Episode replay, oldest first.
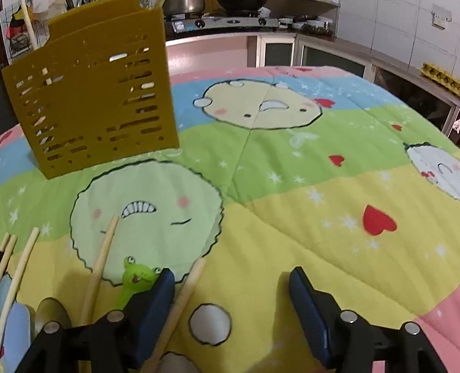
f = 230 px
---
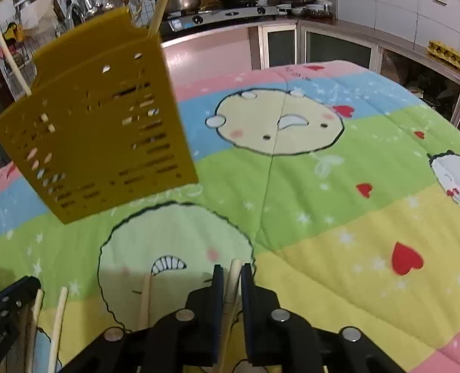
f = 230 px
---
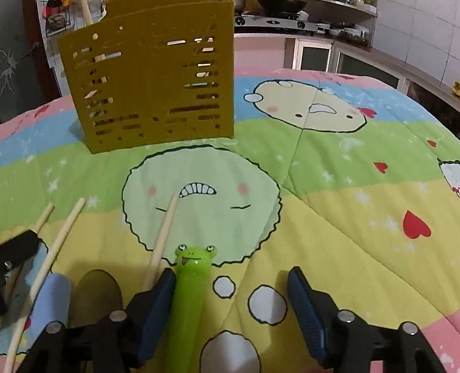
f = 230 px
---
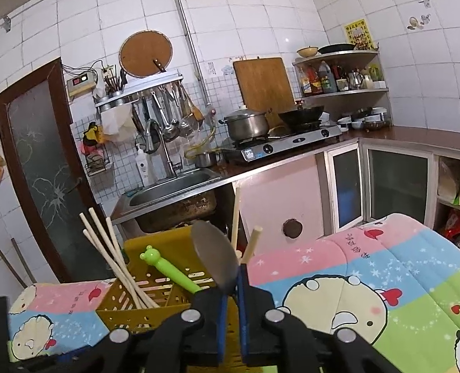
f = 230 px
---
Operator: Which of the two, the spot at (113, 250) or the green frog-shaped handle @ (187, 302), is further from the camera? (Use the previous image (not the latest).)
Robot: spot at (113, 250)
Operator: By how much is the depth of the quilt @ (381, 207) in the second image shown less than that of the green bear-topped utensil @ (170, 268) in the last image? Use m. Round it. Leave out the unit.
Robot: 0.08
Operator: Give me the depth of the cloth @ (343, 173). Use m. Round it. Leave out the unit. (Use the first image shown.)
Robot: 0.17
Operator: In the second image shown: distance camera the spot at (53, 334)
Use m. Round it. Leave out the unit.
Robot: 0.11
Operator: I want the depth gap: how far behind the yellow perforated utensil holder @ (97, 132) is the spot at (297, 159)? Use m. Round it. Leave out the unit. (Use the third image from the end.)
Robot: 0.05
